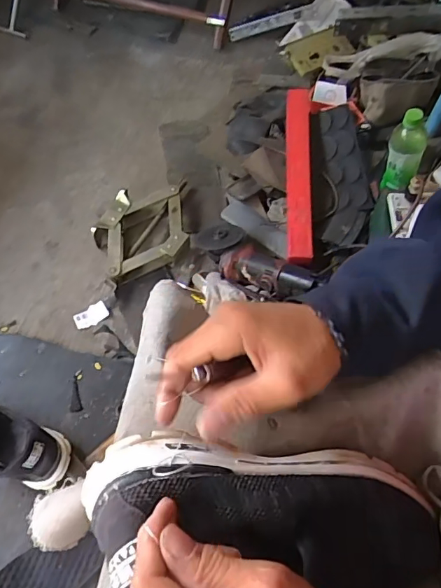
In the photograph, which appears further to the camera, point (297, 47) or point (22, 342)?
point (297, 47)

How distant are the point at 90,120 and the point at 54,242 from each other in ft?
1.089

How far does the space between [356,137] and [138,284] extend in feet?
1.648

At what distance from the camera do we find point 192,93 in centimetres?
107.9

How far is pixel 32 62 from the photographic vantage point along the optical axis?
1.101 meters

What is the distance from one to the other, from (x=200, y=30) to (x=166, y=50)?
0.338 feet

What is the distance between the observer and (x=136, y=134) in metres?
1.055

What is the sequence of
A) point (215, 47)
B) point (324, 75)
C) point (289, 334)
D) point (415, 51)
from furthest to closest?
point (215, 47) → point (324, 75) → point (415, 51) → point (289, 334)

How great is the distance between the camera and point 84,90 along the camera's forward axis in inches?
43.95

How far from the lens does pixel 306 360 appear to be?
0.297 m

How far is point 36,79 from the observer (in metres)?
1.098

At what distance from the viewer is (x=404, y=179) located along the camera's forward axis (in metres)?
0.818

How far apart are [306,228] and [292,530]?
0.596 meters

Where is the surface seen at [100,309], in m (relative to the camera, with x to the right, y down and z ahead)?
(-0.223, 0.028, 0.878)

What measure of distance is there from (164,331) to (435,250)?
0.808 feet

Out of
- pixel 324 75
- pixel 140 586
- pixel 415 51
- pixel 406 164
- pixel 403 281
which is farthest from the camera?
pixel 324 75

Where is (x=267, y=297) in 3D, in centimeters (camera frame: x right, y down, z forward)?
(8.5, 0.6, 84.5)

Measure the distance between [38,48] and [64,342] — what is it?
734 millimetres

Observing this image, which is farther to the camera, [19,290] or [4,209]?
[4,209]

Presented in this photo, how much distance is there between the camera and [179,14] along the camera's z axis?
1.026 m

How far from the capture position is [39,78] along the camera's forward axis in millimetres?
1101

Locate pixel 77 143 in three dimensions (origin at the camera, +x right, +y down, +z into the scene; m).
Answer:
(-0.319, -0.335, 1.054)

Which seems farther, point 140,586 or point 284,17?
point 284,17
